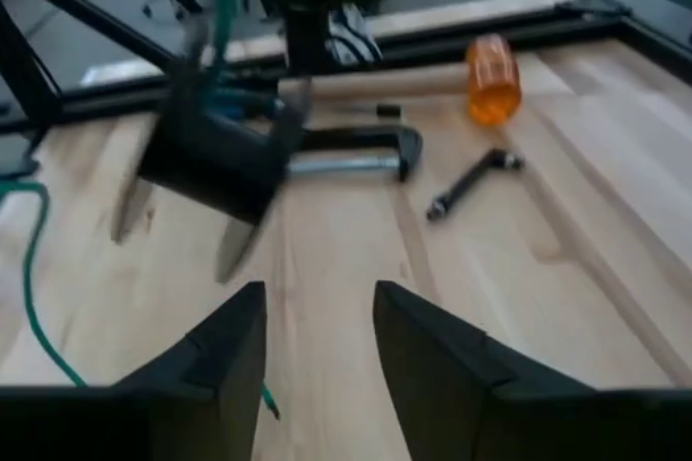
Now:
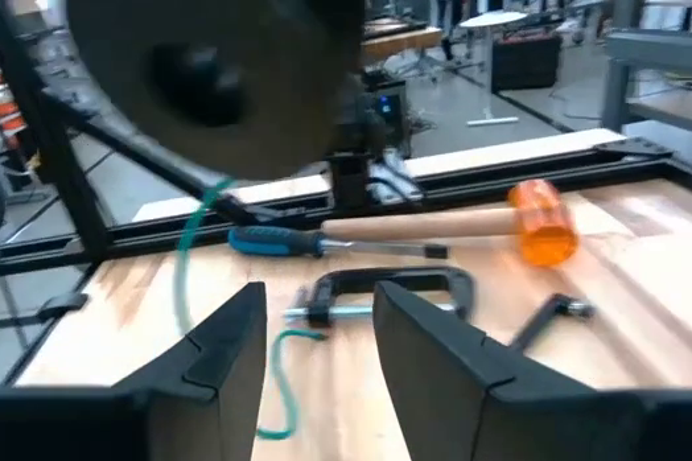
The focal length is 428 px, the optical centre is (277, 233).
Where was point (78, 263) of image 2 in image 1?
[24, 130]
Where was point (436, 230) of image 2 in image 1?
[390, 90]
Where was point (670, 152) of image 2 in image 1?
[628, 10]
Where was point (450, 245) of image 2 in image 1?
[402, 104]
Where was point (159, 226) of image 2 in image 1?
[110, 91]
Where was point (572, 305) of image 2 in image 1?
[506, 159]
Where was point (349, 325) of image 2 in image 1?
[300, 182]
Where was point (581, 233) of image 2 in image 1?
[527, 92]
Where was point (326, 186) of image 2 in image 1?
[283, 47]
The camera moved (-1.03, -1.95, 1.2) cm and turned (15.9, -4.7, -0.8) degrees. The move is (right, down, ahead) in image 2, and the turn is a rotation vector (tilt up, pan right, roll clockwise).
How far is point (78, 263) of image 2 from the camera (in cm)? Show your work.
In image 1: (24, 130)
Lens distortion: small
Corrected for the turn = (24, 130) rotated by (-15.9, 4.7, 0.8) degrees = (76, 249)
Parallax in y = 249 - 263 = -14 px
Pixels from centre = 249 - 233 = 16 px
Depth = (focal length × move down - pixels from centre × move ahead) / parallax = (428 × (-1.95) - 16 × 1.2) / (-14) = (-834.6 - 19.2) / (-14) = -853.8 / (-14) = 61.0 cm
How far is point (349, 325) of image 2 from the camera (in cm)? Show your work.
In image 1: (300, 182)
Lens distortion: small
Corrected for the turn = (300, 182) rotated by (-15.9, 4.7, 0.8) degrees = (336, 302)
Parallax in y = 302 - 325 = -23 px
Pixels from centre = 302 - 233 = 69 px
Depth = (focal length × move down - pixels from centre × move ahead) / parallax = (428 × (-1.95) - 69 × 1.2) / (-23) = (-834.6 - 82.8) / (-23) = -917.4 / (-23) = 39.9 cm
